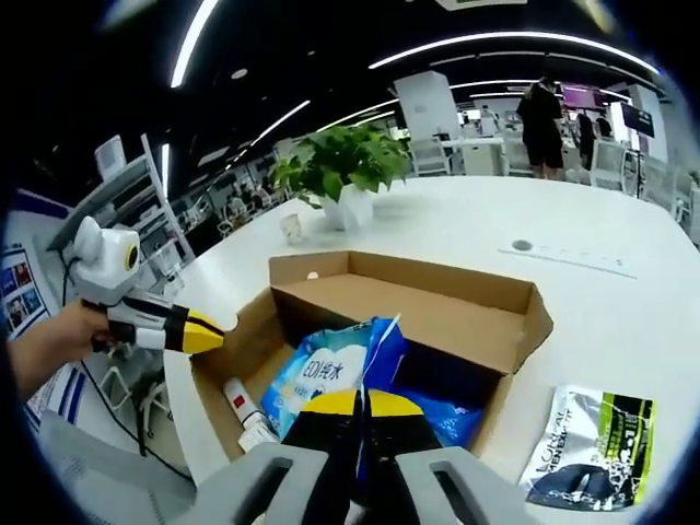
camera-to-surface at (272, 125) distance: 453.5cm.
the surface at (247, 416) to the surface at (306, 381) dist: 12.2cm.
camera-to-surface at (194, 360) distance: 21.8cm.
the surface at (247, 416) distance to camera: 19.9cm.
